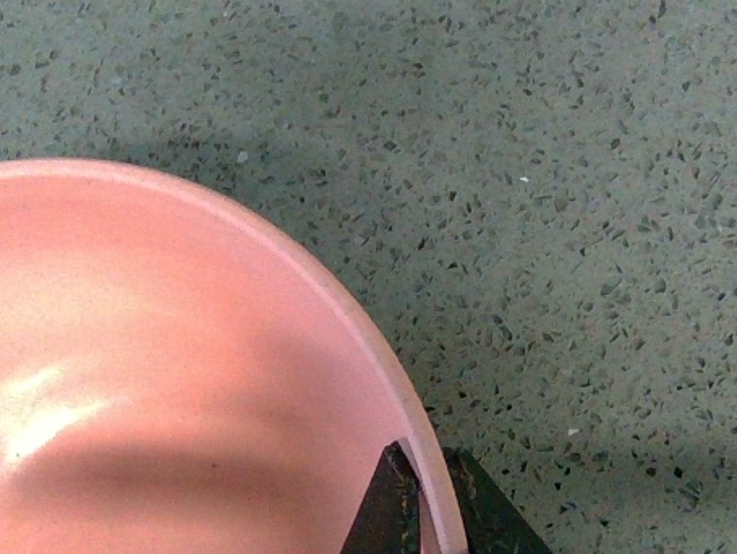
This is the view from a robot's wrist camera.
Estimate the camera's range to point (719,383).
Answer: Roughly 5.2 in
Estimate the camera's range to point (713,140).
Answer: Roughly 5.9 in
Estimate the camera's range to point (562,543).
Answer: Roughly 5.0 in
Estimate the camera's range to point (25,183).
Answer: Roughly 3.8 in
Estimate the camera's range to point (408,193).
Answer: Roughly 6.0 in
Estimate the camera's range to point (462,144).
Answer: Roughly 6.1 in
